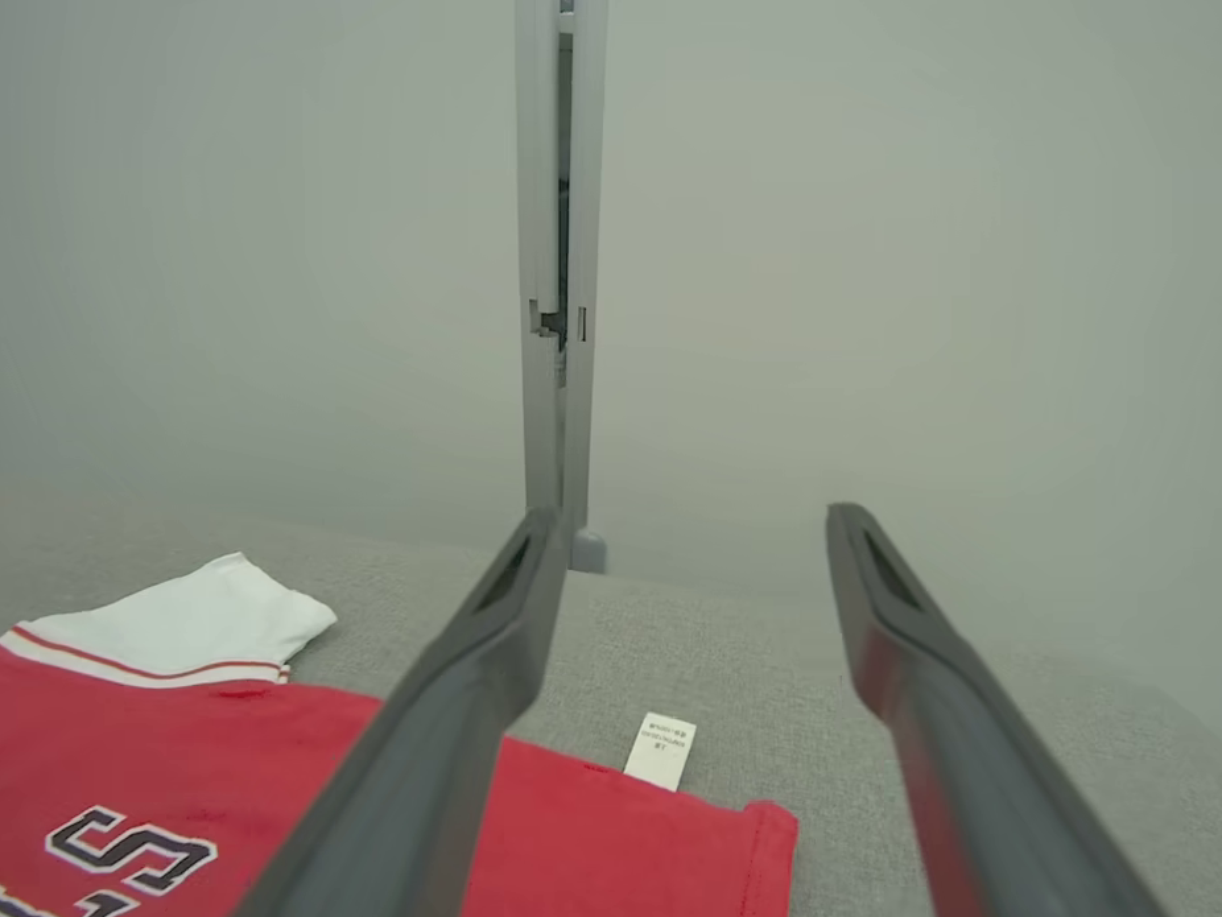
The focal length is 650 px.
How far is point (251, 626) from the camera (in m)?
0.371
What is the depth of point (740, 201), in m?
0.603
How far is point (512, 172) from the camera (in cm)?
62.9
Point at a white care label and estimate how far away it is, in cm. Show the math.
Position in the image: (664, 734)
Opposite edges: (649, 782), (671, 718)
Apparent size = √((671 - 649)² + (782 - 718)²) = 68 px
Physical size ≈ 3.1 cm
Depth = focal length × physical size / apparent size = 650 × 3.1 / 68 = 29.6 cm
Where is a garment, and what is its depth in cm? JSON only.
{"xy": [100, 769], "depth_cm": 27.4}
